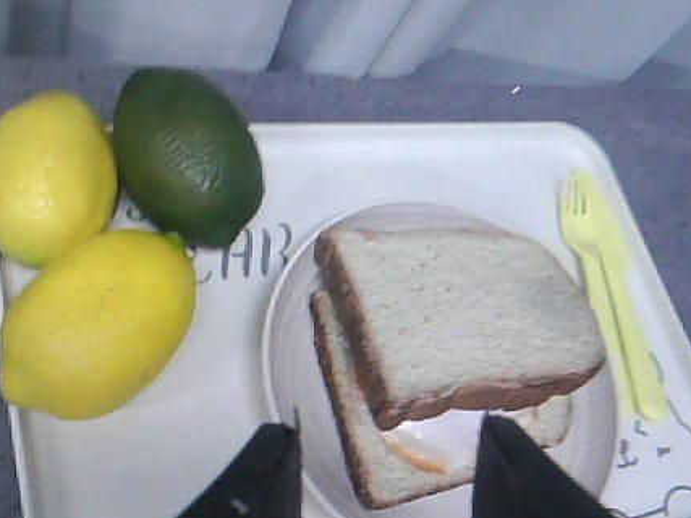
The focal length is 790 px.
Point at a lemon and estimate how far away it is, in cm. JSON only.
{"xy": [99, 322], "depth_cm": 29.5}
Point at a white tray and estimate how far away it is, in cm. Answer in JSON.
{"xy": [102, 483], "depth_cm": 32.7}
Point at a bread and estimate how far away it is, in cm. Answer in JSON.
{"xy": [458, 318], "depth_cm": 37.8}
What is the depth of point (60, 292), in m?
0.294
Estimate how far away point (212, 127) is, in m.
0.344
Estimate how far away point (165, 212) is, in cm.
34.5
